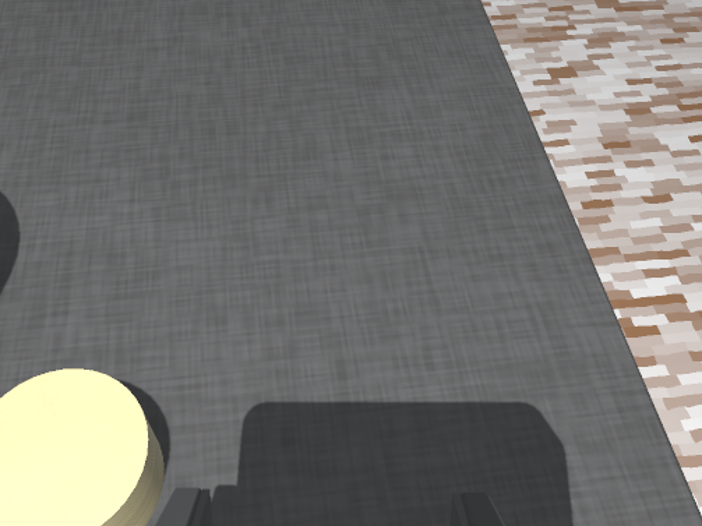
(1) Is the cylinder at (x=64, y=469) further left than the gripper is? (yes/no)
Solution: yes
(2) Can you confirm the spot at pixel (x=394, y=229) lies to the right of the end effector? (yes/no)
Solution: yes
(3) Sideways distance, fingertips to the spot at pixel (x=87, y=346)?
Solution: left by 3.2 inches
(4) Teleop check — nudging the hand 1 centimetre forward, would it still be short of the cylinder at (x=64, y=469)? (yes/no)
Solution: yes
